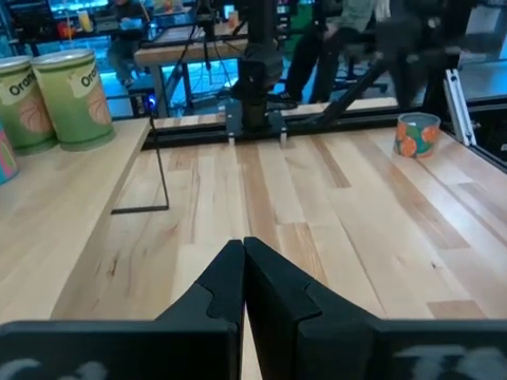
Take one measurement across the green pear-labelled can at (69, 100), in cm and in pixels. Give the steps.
Actual size ≈ 6.4 cm
Edge pixels: (46, 107), (103, 91)
Apparent size = √((103 − 46)² + (107 − 91)²) = 59 px
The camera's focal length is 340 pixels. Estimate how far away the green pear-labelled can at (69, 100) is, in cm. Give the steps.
Distance from the camera = focal length × actual size / apparent size = 340 × 6.4 / 59 = 36.9 cm
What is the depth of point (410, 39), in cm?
44.7
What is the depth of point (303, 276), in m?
0.079
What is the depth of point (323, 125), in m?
0.716
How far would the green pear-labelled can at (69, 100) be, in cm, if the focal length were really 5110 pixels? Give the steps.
Distance from the camera = focal length × actual size / apparent size = 5110 × 6.4 / 59 = 554.3 cm
